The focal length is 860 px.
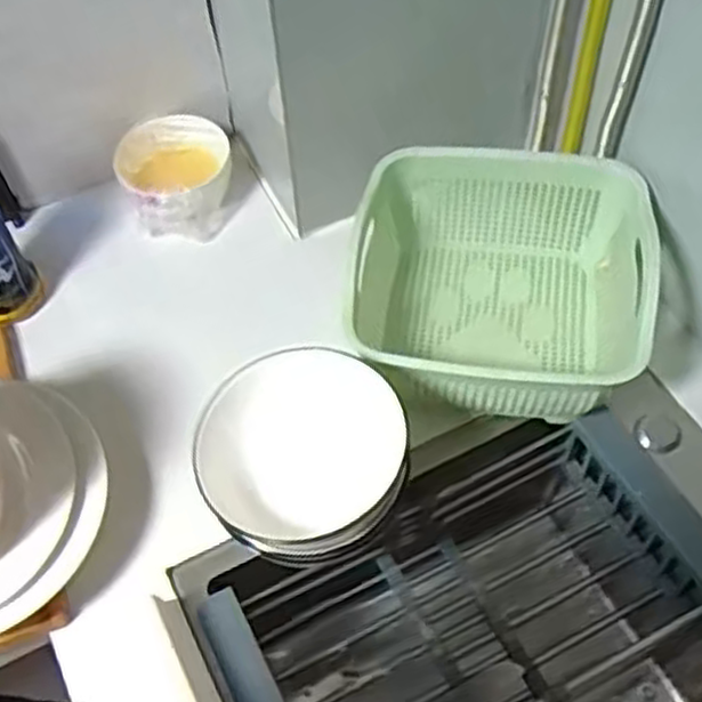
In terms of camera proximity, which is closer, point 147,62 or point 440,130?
point 147,62

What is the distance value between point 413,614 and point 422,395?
19.2 centimetres

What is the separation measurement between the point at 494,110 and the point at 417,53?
0.117m

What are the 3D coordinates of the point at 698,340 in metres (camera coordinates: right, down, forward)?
(0.308, -0.009, 0.778)

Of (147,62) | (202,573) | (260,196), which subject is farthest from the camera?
(260,196)

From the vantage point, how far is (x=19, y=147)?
86.9cm

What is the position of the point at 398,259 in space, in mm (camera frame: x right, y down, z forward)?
(46, -88, 833)

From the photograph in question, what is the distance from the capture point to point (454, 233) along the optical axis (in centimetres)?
82.3

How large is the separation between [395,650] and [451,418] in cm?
20.0

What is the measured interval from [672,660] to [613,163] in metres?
0.461

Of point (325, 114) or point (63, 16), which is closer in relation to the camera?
point (63, 16)

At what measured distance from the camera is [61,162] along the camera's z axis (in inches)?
36.00

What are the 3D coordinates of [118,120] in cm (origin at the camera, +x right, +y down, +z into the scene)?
(-23.5, -23.2, 86.7)

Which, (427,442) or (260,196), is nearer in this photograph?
(427,442)

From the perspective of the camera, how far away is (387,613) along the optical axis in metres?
0.726

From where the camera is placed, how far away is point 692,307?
0.775 metres

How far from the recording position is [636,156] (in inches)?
29.38

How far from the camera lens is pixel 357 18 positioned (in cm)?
80.4

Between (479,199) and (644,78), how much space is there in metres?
0.170

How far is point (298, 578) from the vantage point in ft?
2.355

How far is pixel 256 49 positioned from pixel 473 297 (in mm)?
309

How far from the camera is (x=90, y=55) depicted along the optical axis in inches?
29.69

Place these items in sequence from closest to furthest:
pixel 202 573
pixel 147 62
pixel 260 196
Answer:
pixel 202 573 → pixel 147 62 → pixel 260 196
